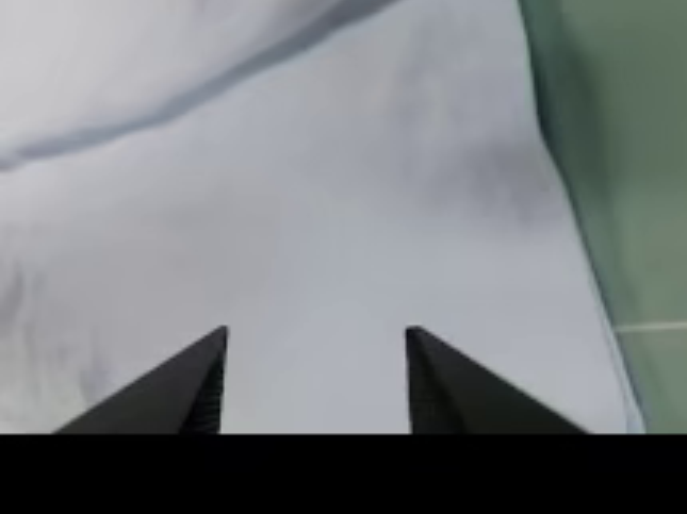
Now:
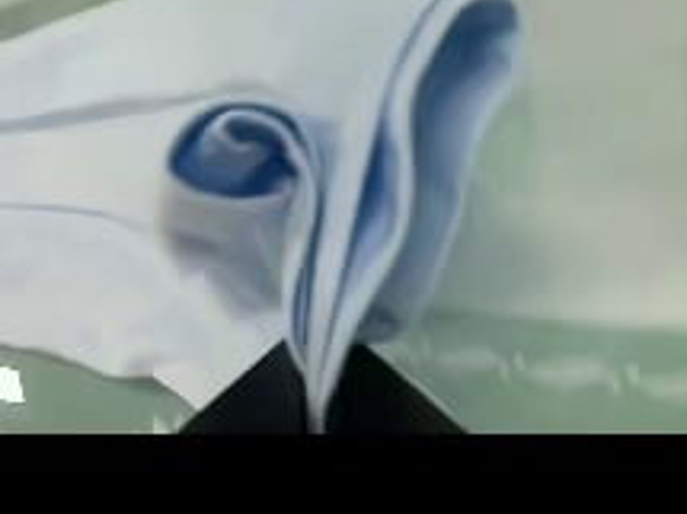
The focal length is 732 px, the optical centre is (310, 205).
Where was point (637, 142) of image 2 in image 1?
out of view
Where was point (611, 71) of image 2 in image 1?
out of view
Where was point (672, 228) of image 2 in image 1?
out of view
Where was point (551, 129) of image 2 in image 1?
out of view
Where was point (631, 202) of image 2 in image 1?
out of view
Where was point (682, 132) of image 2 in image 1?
out of view
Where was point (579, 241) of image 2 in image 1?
out of view
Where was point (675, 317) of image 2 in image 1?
out of view
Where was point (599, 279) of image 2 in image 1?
out of view
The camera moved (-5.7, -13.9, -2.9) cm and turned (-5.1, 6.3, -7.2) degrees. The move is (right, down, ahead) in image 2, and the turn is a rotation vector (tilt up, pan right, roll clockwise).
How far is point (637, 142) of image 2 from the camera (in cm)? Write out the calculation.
In image 1: out of view, so can't triangulate
Depth ≈ 19.1 cm
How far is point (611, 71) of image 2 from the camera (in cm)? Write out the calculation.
In image 1: out of view, so can't triangulate
Depth ≈ 18.8 cm
